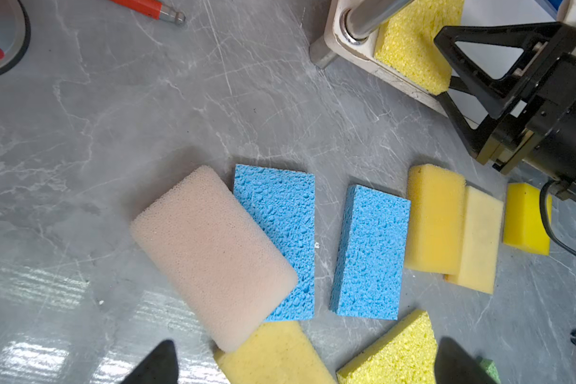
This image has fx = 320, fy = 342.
(1) Holding the gripper in place, would the small yellow sponge @ column 387, row 378 need a rightward shift to come in line with it?
Solution: No
(2) Of the whitish-pink sponge @ column 196, row 232 and the blue sponge @ column 374, row 222, which is farther away from the fingertips on the gripper?
Solution: blue sponge
(3) Ignoring horizontal offset, is the small yellow sponge @ column 387, row 378 down or up from the whitish-pink sponge @ column 196, row 232 in the frame?
Solution: down
